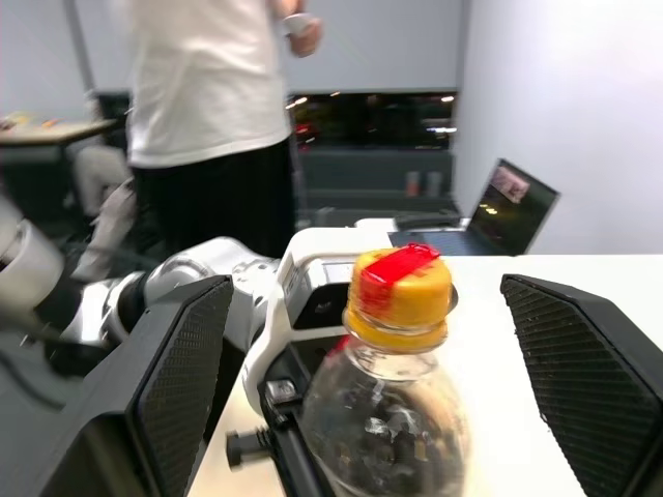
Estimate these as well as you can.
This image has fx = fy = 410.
[request] How far away from the viewer does the open laptop seen at (507, 207) sit (centimetres)?
[reply] Seen from the camera, the open laptop seen at (507, 207) lies at a depth of 99.3 centimetres.
[request] So how far away from us is the person seen at (208, 115) in this picture (centimetres)?
[reply] From the lens, the person seen at (208, 115) is about 87.5 centimetres away.
[request] what depth is pixel (585, 419) at
Give it in centimetres.
[reply] Pixel (585, 419) has a depth from the camera of 7.4 centimetres.
[request] The person seen at (208, 115) from pixel (168, 272), distance (centimetres)?
[reply] Measured point to point, the person seen at (208, 115) and pixel (168, 272) are 67.1 centimetres apart.
[request] distance camera pixel (154, 460)
Give it in centimetres.
[reply] The scene depth at pixel (154, 460) is 6.4 centimetres.
